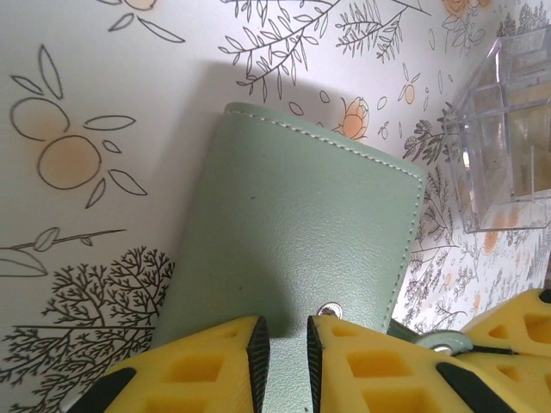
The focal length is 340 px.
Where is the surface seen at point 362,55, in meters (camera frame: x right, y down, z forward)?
(0.034, -0.062, 0.136)

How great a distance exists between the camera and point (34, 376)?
0.08 meters

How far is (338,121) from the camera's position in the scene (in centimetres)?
13.3

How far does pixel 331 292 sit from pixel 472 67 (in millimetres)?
194

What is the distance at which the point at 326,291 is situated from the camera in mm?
97

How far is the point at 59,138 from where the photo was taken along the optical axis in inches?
2.81

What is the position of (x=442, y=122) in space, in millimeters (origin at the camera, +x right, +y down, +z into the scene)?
(96, -50, 196)

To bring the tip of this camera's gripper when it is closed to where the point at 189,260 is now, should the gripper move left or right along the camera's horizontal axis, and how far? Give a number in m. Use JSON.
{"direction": "left", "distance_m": 0.025}

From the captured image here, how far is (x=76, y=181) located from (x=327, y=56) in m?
0.09

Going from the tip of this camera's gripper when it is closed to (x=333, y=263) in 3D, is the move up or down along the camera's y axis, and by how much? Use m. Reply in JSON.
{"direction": "up", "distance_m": 0.018}

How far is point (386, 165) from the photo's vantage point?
4.00 inches

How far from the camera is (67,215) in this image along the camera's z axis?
7.5 cm

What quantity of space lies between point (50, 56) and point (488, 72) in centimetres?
23.9

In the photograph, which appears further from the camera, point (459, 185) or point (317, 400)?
point (459, 185)

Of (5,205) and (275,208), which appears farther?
(275,208)

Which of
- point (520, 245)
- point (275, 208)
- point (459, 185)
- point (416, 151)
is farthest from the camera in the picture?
point (520, 245)

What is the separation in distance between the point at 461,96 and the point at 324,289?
175mm

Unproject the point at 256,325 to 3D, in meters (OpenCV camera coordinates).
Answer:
(-0.005, 0.029, 0.081)

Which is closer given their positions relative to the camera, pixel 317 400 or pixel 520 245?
pixel 317 400

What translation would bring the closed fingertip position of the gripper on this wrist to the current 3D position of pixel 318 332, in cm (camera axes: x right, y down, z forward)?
(0.7, -0.6, -1.7)

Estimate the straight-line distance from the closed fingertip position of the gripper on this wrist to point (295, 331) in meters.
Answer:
0.004

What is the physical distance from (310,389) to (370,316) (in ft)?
0.09

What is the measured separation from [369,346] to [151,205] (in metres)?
0.06

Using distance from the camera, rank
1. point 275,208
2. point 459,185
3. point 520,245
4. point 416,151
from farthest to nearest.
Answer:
point 520,245, point 459,185, point 416,151, point 275,208

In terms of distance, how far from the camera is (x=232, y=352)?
6.8cm

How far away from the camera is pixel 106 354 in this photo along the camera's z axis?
86mm

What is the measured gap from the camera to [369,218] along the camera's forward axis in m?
0.10
